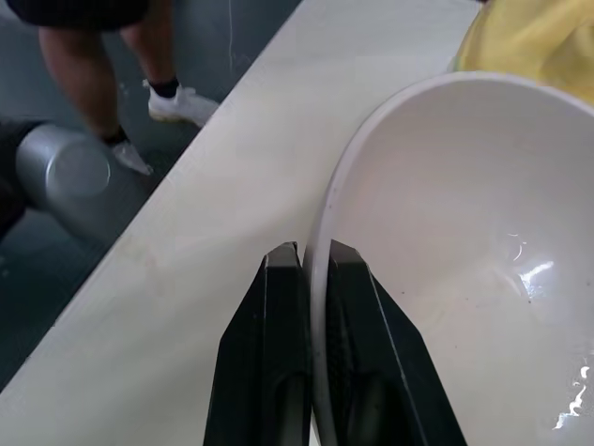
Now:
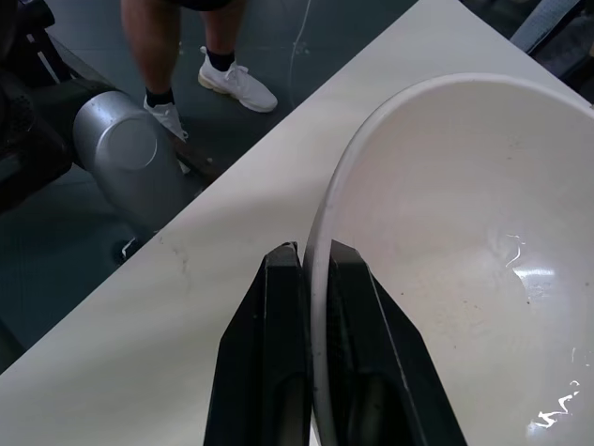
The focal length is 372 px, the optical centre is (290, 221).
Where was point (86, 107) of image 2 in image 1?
[25, 141]
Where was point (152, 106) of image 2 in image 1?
[108, 148]
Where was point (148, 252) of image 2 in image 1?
[113, 256]
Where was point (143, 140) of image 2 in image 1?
[92, 163]
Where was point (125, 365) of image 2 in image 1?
[114, 377]
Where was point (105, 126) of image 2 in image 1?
[49, 156]
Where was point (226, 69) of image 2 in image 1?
[173, 95]
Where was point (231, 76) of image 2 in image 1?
[180, 101]
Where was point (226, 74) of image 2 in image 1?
[175, 100]
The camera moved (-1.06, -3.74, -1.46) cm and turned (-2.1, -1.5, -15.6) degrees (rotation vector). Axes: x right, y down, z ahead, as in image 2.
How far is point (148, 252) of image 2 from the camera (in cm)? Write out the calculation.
Match in image 1: (113, 256)
Lens distortion: small
With the camera's turn undone = (113, 256) rotated by (2.1, 1.5, 15.6) degrees = (124, 195)
Parallax in y = 195 - 252 = -57 px
Pixels from centre = 195 - 221 = -26 px
Depth = (focal length · move down - pixels from centre · move ahead) / parallax = (372 · (-3.74) - (-26) · (-1.46)) / (-57) = (-1391.28 - 37.96) / (-57) = -1429.24 / (-57) = 25.1 cm
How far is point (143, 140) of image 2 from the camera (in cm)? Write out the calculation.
Match in image 1: (92, 163)
Lens distortion: small
With the camera's turn undone = (92, 163) rotated by (2.1, 1.5, 15.6) degrees = (127, 100)
Parallax in y = 100 - 140 = -40 px
Pixels from centre = 100 - 221 = -121 px
Depth = (focal length · move down - pixels from centre · move ahead) / parallax = (372 · (-3.74) - (-121) · (-1.46)) / (-40) = (-1391.28 - 176.66) / (-40) = -1567.94 / (-40) = 39.2 cm
